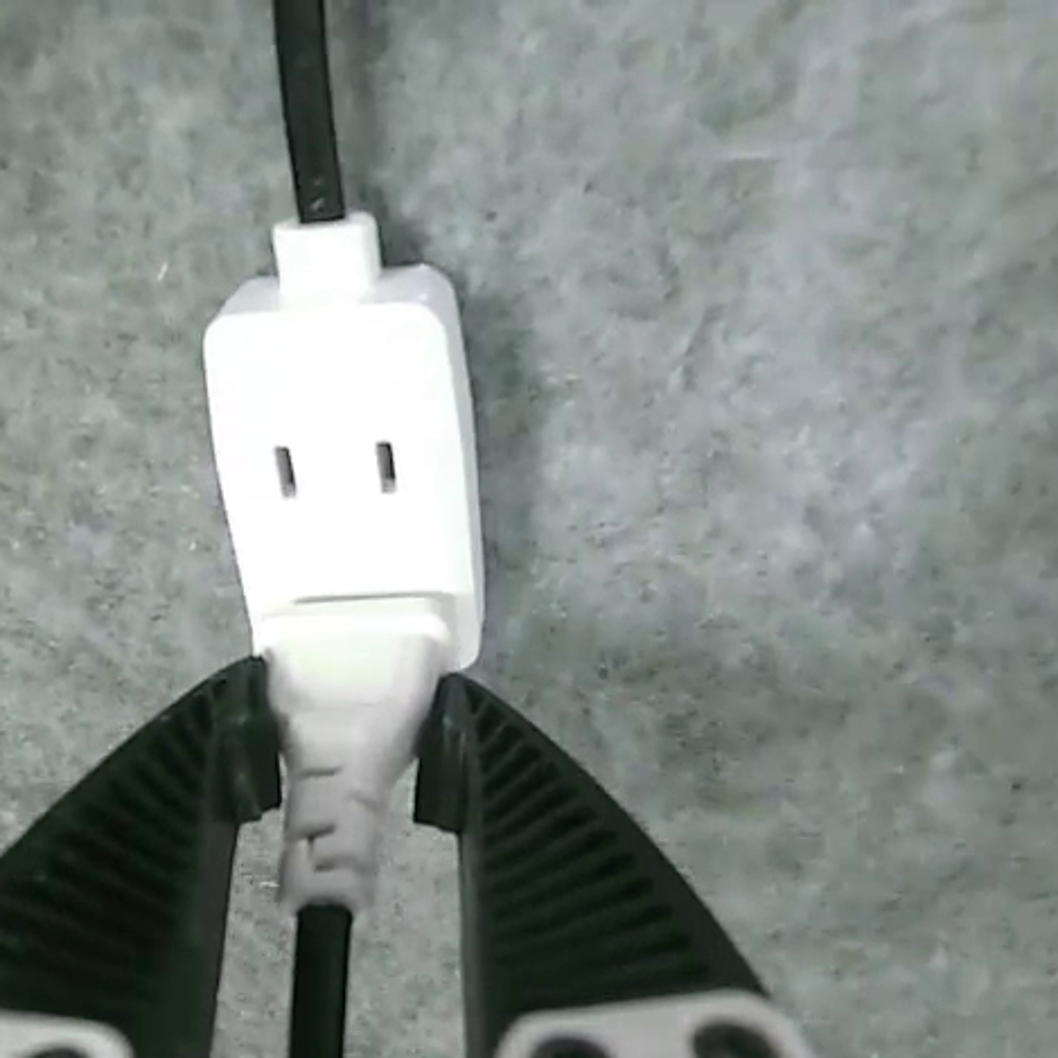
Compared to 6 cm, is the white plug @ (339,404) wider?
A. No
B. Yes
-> A.
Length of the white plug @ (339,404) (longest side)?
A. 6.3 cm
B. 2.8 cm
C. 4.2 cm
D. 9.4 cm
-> A.
